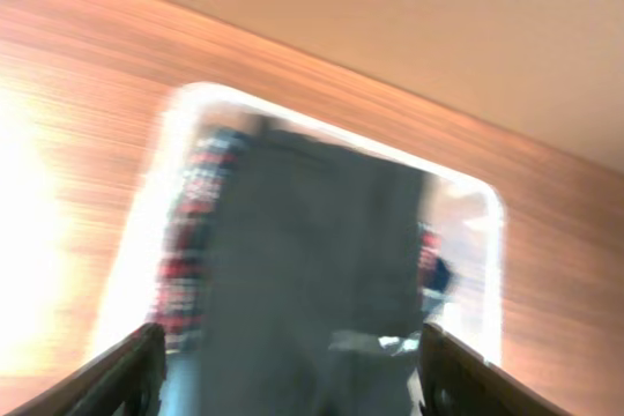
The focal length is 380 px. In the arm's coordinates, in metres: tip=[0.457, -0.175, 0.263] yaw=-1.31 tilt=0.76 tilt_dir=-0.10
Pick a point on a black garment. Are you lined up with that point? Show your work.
Black garment: at (314, 243)
Spot straight below the gripper: (212, 317)
Offset right in the image ≈ 0.067 m
Offset up in the image ≈ 0.050 m
Image right, in the arm's axes = (cos(yaw), sin(yaw)) = (cos(-1.31), sin(-1.31)) = (0.258, -0.966)
Image up, in the arm's axes = (-sin(yaw), cos(yaw)) = (0.966, 0.258)
Move = offset right · image right + offset up · image up = 0.067 · (0.258, -0.966) + 0.050 · (0.966, 0.258) = (0.066, -0.052) m
New position = tip + move = (0.457, -0.175) + (0.066, -0.052) = (0.523, -0.227) m
Length of the move = √(0.066² + (-0.052)²) = 0.084 m
Lined up (within 0.02 m)? 0.084 ≥ 0.02, so no
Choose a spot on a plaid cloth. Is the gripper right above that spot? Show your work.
Plaid cloth: at (176, 311)
Spot straight below the gripper: (212, 317)
Offset right in the image ≈ -0.022 m
Offset up in the image ≈ 0.003 m
Image right, in the arm's axes = (cos(yaw), sin(yaw)) = (cos(-1.31), sin(-1.31)) = (0.258, -0.966)
Image up, in the arm's axes = (-sin(yaw), cos(yaw)) = (0.966, 0.258)
Move = offset right · image right + offset up · image up = -0.022 · (0.258, -0.966) + 0.003 · (0.966, 0.258) = (-0.003, 0.022) m
New position = tip + move = (0.457, -0.175) + (-0.003, 0.022) = (0.454, -0.153) m
Length of the move = √((-0.003)² + 0.022²) = 0.022 m
Lined up (within 0.02 m)? 0.022 ≥ 0.02, so no
